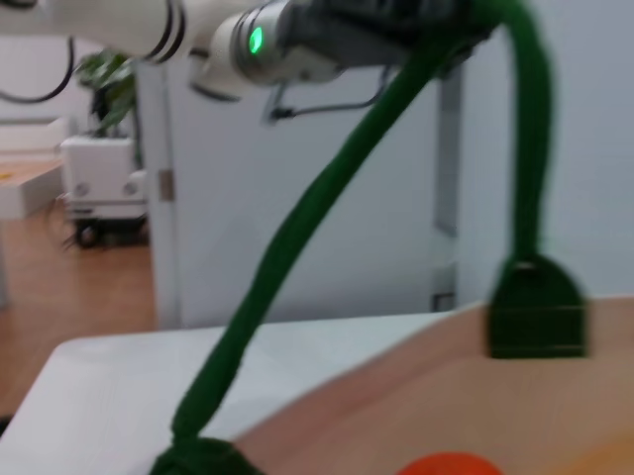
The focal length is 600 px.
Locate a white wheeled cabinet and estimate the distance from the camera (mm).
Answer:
[100,178], 2764 mm

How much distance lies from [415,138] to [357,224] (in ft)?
0.458

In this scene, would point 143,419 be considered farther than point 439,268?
No

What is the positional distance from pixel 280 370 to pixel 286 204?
22.0 cm

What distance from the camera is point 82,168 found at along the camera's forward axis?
2738 mm

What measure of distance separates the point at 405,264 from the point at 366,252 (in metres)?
0.062

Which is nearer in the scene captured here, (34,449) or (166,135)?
(34,449)

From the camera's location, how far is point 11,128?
10.997ft

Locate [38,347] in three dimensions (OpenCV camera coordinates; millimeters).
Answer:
(-856, 327, 1817)

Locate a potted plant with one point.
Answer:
[112,89]

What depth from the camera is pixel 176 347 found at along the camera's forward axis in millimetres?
711

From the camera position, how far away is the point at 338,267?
82.5 centimetres

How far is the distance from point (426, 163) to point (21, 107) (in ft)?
10.325

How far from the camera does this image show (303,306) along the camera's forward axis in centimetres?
82.7

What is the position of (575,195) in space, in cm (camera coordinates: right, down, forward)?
(28.2, -4.9, 68.0)

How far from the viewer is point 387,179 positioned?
0.812m

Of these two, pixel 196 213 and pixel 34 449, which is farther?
pixel 196 213

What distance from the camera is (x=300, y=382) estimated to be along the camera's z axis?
62.8 centimetres

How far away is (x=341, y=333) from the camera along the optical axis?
74.2 cm
